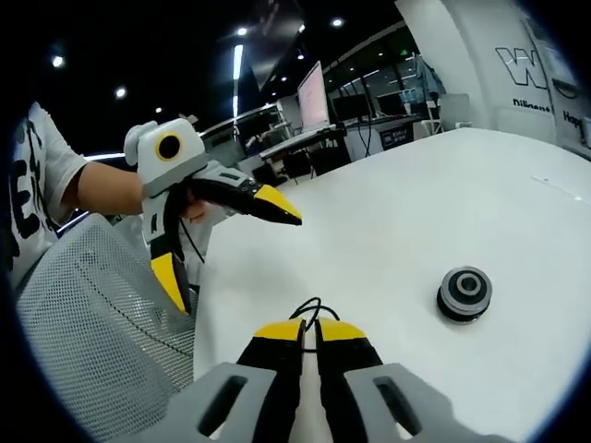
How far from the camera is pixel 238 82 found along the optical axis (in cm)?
302.5

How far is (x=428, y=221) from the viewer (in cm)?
19.6

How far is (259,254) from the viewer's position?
262 mm

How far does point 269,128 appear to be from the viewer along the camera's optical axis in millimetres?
3583

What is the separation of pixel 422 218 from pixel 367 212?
0.259 ft

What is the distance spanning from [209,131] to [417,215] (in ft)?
18.12

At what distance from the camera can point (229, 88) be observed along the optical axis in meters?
3.29

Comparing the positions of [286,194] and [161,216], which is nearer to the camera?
[161,216]

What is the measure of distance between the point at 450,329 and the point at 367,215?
187 mm

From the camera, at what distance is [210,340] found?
0.493ft

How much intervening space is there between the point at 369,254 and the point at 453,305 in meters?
0.11

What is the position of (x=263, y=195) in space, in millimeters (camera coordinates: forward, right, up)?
(165, -35, 27)

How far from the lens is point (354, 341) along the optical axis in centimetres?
7.5

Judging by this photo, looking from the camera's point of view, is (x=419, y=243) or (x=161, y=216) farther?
(x=419, y=243)

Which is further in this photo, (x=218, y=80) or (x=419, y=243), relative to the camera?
(x=218, y=80)

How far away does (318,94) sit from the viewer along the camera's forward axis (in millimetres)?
575

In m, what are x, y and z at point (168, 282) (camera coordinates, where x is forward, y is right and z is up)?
(0.109, -0.095, -0.040)

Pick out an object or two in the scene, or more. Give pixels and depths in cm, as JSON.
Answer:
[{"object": "wheel", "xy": [464, 292], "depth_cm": 9.0}]
